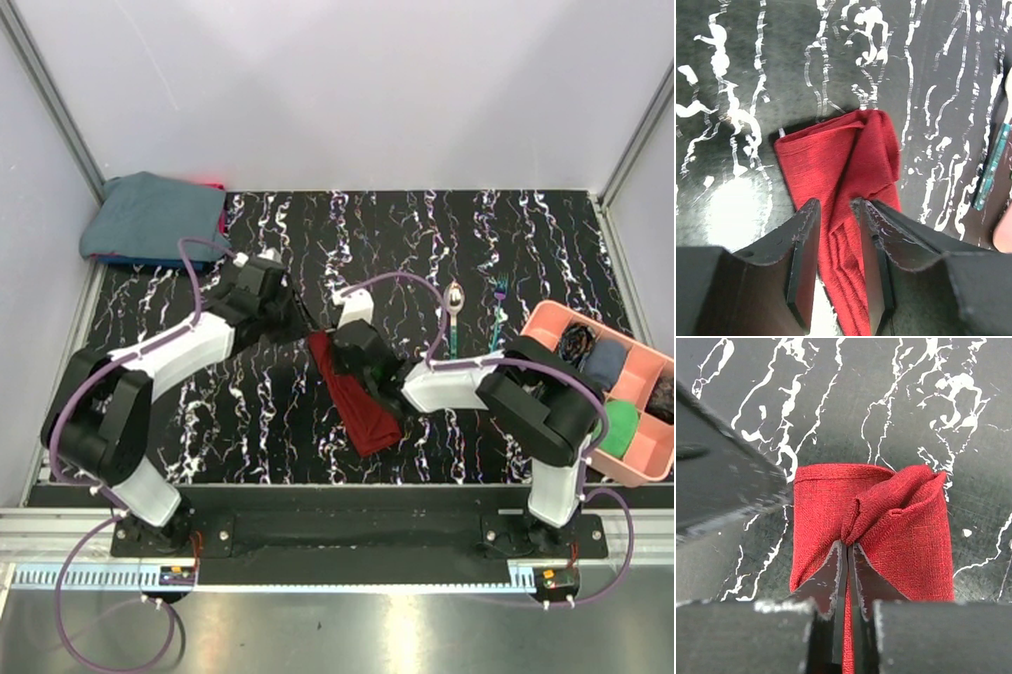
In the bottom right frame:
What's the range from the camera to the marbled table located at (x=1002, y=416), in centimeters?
The marbled table located at (x=1002, y=416) sits about 19.3 centimeters away.
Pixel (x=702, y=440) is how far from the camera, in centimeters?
Roughly 9.0 centimeters from the viewpoint.
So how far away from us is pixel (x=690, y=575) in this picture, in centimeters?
20.5 centimeters, roughly.
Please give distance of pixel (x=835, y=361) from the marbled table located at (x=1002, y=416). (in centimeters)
About 12.4 centimeters.
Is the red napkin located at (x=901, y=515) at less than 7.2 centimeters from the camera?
no
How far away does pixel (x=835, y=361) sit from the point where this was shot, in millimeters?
I'd say 224 millimeters.
